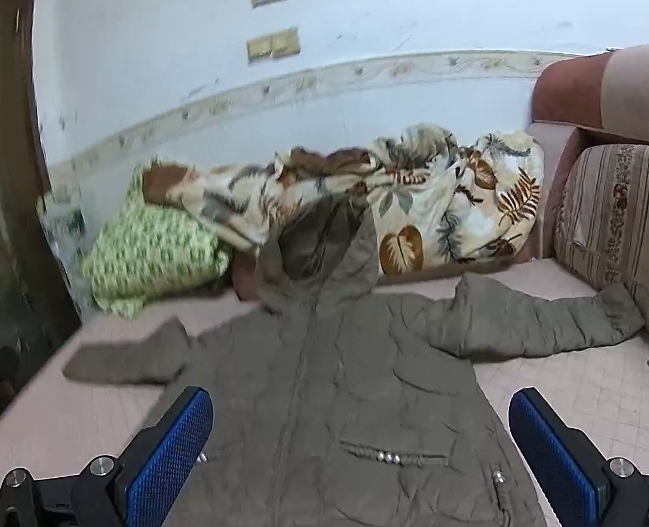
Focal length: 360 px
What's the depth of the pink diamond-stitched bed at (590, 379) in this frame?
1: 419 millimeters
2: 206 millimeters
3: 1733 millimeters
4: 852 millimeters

1

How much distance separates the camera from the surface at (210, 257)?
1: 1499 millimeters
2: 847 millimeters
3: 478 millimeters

2

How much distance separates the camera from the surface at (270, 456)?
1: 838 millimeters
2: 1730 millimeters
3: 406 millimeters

3

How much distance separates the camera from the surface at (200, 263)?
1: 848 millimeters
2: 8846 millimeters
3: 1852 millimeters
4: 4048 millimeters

1

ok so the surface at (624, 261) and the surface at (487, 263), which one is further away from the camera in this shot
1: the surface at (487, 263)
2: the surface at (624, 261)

1

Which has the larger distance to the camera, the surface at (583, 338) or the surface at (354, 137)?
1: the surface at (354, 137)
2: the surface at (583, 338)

1

